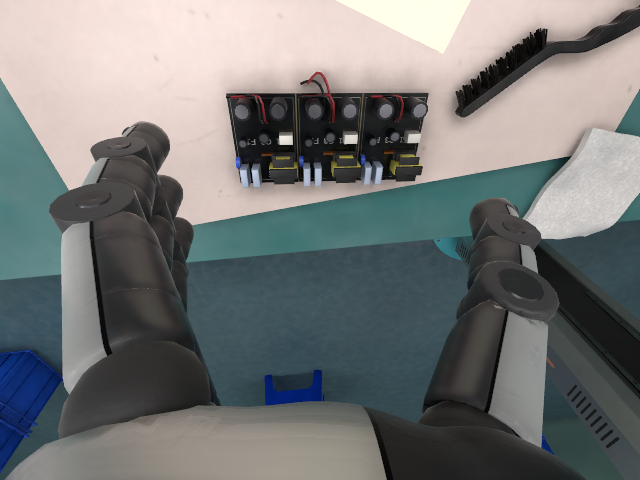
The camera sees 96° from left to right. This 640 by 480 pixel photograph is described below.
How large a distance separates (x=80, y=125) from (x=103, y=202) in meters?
0.20

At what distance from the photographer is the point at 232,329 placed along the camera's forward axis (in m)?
1.51

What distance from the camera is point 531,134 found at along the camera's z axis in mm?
240

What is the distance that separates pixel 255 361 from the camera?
1.69 m

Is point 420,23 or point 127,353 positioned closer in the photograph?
point 127,353

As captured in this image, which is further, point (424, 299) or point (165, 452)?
point (424, 299)

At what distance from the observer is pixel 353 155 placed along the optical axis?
229mm

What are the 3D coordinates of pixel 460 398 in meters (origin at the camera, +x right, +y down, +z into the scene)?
(0.030, 0.034, 0.062)

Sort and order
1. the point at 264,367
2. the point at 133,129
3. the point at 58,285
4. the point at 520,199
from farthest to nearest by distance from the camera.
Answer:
the point at 264,367, the point at 58,285, the point at 520,199, the point at 133,129

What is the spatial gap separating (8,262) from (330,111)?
336 millimetres

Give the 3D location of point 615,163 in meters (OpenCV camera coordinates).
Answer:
(0.267, -0.069, 0.261)

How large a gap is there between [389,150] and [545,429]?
3370 mm

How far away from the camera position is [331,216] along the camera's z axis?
277 mm

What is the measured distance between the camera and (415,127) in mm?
228

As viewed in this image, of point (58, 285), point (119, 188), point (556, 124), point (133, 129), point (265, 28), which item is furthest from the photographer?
point (58, 285)

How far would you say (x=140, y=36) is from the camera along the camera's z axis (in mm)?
184

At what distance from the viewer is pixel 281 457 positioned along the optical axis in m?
0.03

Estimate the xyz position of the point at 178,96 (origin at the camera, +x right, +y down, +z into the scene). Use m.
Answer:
(-0.100, -0.101, 0.205)

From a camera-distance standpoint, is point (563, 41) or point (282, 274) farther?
point (282, 274)

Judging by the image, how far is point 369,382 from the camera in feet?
6.33

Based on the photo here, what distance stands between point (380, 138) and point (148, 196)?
0.618ft

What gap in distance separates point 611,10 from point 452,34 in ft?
0.35

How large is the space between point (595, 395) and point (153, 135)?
0.76 m
